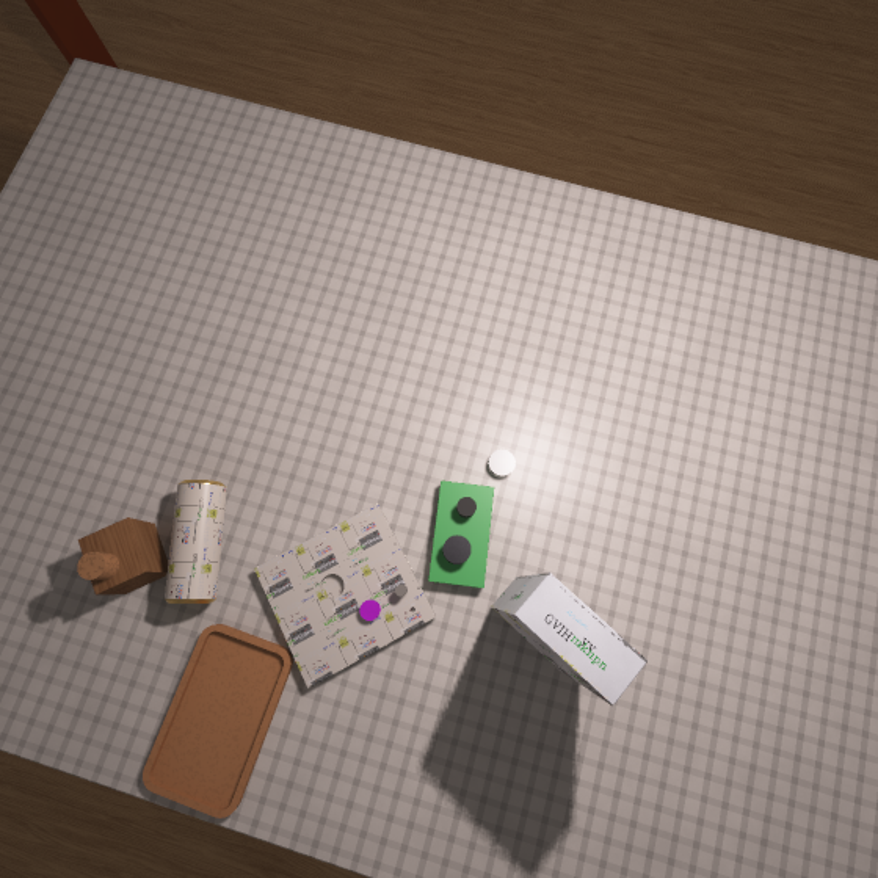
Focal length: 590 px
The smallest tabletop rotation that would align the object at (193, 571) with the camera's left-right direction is 90 degrees.
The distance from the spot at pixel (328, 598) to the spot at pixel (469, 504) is 19.1 cm.
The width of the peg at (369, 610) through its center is 2.2 cm.
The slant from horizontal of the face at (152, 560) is 90 degrees.
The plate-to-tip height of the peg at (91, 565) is 2.7 cm.
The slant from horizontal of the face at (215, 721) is 0 degrees.
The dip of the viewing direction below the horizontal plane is 76 degrees.
